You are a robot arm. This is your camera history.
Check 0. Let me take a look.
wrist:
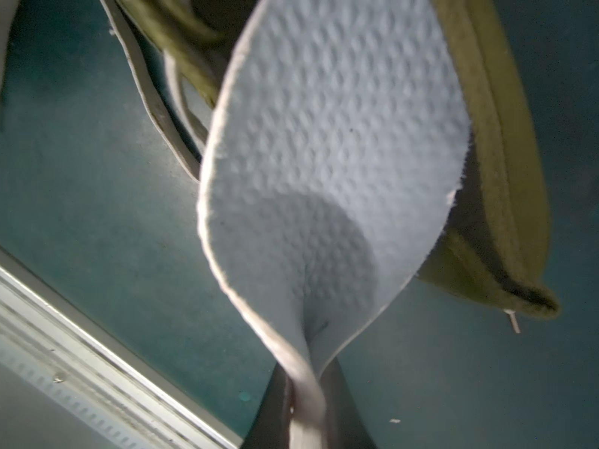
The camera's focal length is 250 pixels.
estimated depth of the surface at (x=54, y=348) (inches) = 10.1
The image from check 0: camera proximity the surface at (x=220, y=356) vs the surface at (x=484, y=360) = surface at (x=484, y=360)
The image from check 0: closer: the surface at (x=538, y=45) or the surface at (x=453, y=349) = surface at (x=538, y=45)
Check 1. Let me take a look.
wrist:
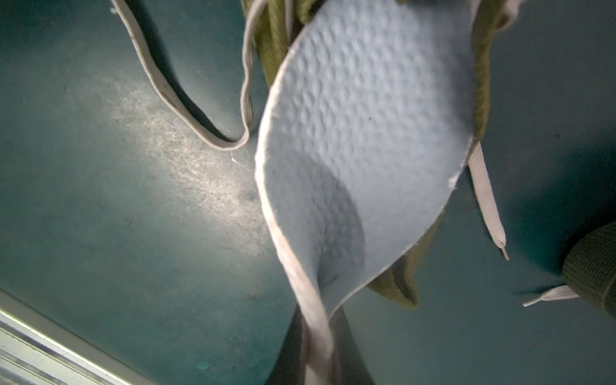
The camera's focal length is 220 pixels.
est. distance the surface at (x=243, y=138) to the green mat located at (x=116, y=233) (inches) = 4.8
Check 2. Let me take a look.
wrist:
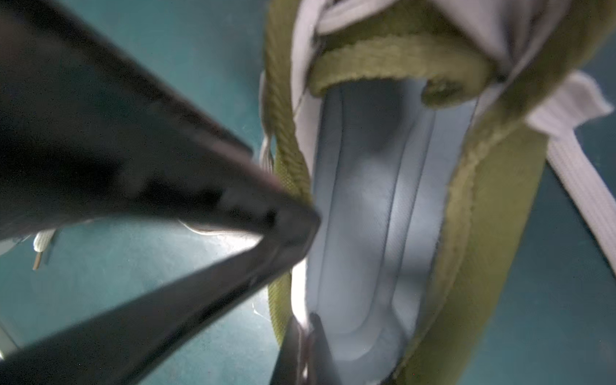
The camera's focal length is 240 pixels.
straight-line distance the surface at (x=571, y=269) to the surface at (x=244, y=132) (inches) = 7.1
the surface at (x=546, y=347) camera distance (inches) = 5.1
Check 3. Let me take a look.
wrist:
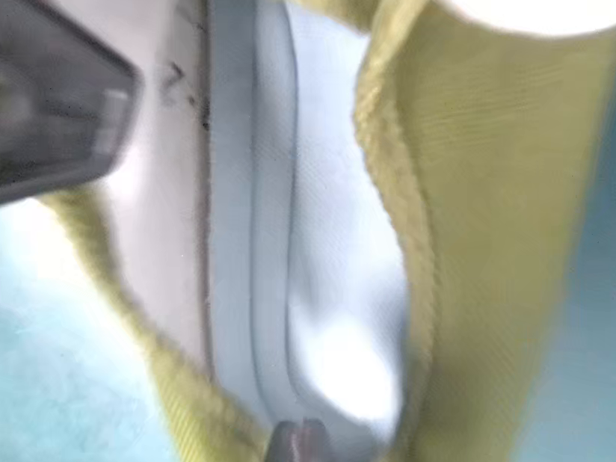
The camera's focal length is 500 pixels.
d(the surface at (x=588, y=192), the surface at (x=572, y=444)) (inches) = 2.7
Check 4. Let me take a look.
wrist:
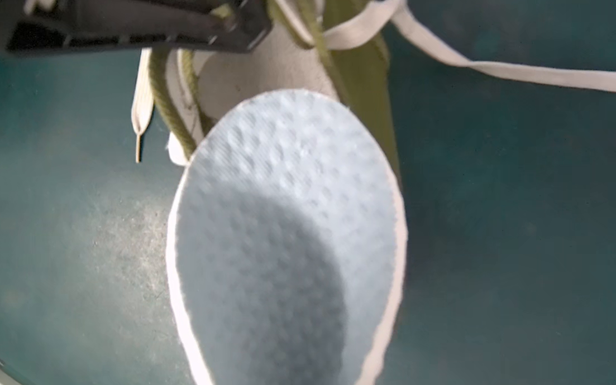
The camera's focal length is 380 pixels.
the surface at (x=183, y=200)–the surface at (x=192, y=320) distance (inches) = 0.9
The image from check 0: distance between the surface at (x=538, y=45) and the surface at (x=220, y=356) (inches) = 11.0
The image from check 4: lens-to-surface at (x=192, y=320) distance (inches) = 2.8
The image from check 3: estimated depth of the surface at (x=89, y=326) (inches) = 6.5
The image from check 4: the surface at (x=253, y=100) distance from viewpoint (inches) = 3.2
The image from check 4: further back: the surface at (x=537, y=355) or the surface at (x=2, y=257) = surface at (x=2, y=257)
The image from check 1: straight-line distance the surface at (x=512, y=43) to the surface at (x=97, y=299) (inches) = 14.3
